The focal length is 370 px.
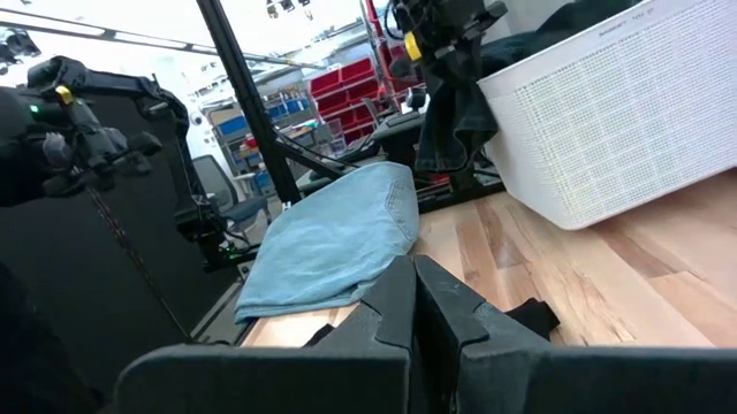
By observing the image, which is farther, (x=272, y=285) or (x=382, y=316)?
(x=272, y=285)

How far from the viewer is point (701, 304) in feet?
1.072

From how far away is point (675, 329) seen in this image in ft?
1.022

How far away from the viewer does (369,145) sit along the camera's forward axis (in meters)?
1.234

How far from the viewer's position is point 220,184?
11.557ft

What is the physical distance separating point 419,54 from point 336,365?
0.494 meters

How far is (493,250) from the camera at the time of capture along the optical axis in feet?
1.790

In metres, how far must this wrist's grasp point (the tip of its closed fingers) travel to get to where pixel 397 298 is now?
0.034

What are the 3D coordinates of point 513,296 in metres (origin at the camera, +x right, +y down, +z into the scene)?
(0.162, 0.100, 0.430)

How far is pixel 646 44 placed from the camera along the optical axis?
376 millimetres

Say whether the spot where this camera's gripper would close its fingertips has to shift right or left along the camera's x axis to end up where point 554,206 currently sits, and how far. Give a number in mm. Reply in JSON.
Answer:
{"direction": "right", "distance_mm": 208}

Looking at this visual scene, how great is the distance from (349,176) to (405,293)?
2.099 feet

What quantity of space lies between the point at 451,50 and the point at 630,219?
0.327 m

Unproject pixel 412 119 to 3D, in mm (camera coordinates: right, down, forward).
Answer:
(124, -273, 1137)

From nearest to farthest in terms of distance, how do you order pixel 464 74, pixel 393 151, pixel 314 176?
pixel 464 74, pixel 314 176, pixel 393 151

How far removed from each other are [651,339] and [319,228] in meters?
0.506

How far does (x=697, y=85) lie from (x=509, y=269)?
0.281 metres

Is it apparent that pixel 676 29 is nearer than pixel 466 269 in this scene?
Yes

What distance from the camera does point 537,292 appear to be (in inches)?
16.52

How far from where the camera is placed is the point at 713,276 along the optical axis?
352 millimetres

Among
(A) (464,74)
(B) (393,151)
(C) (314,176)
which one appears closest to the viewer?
(A) (464,74)

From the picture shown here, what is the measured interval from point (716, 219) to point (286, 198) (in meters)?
0.710

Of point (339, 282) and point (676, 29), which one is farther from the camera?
point (339, 282)

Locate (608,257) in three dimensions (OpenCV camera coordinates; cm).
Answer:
(27.7, 5.6, 43.5)

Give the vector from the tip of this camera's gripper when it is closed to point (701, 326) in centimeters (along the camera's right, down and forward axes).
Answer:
(26.2, 7.8, 19.7)

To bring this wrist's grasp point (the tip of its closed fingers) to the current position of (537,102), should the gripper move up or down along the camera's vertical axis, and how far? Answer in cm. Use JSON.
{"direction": "up", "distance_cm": 13.2}

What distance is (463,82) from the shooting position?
479 millimetres
